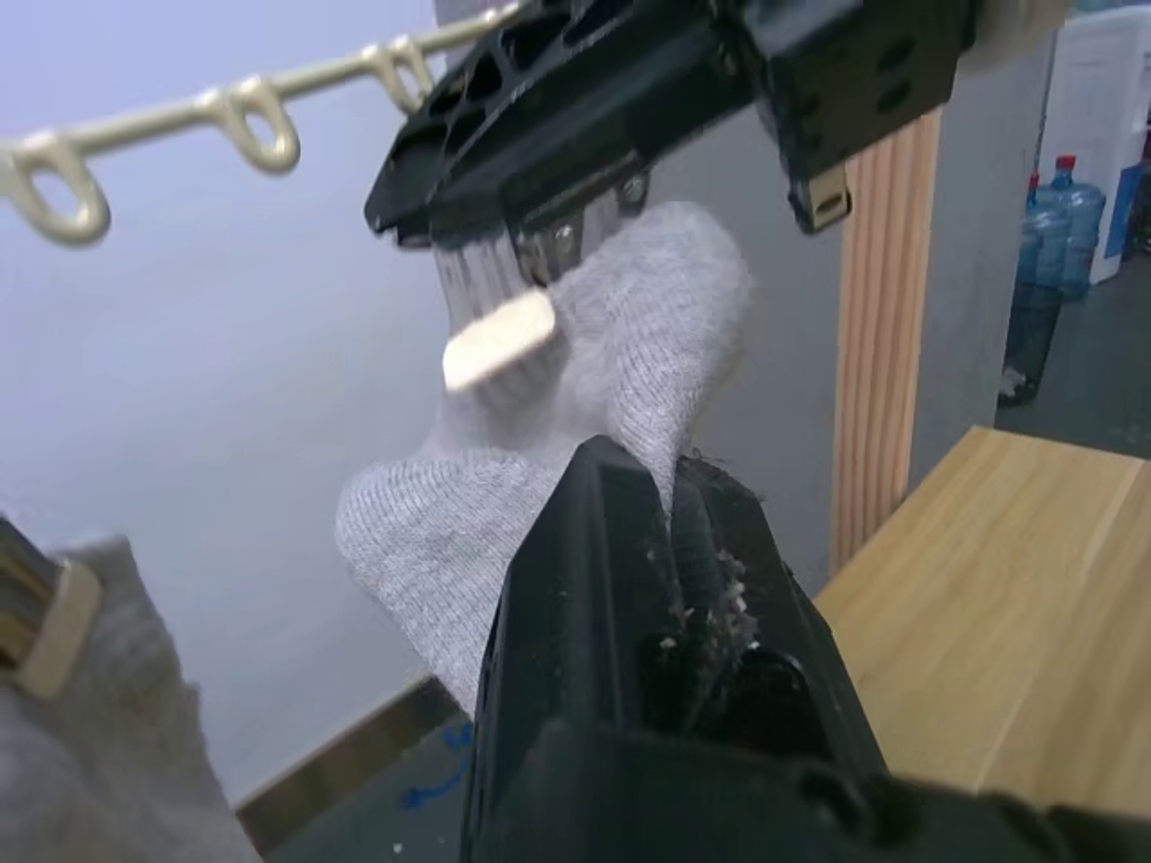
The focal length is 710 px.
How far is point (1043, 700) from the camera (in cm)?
32.8
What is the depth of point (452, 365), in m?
0.13
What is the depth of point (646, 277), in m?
0.11
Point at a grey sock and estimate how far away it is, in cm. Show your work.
Location: (434, 525)
Edge pixels: (393, 615), (744, 264)
Size in pixels = sqrt((744 - 393)^2 + (615 - 264)^2) = 496 px
Actual size: about 7.7 cm
Depth = focal length * actual size / size in pixels = 710 * 7.7 / 496 = 11.0 cm
